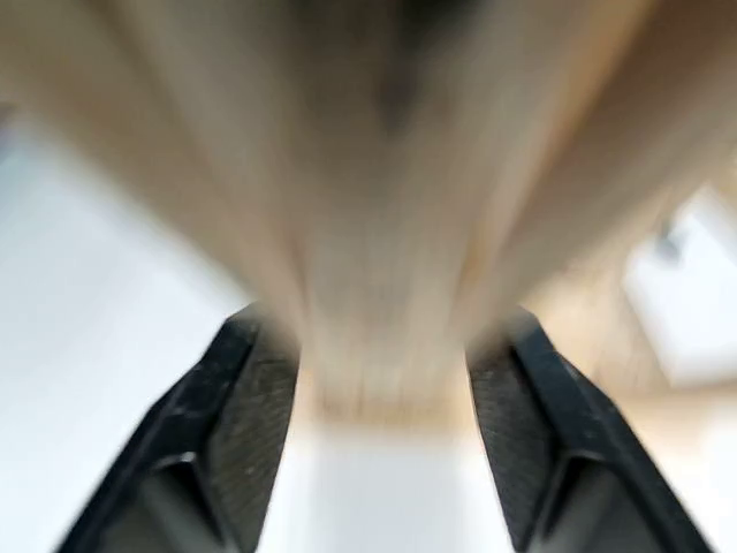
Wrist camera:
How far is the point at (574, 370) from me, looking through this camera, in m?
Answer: 0.062m.
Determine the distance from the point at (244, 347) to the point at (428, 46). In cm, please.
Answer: 5.5cm.
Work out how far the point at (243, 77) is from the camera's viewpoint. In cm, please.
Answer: 3.6cm.
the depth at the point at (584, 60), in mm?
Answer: 33mm.
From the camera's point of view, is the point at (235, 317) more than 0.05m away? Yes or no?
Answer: Yes.
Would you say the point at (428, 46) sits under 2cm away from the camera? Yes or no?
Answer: No.
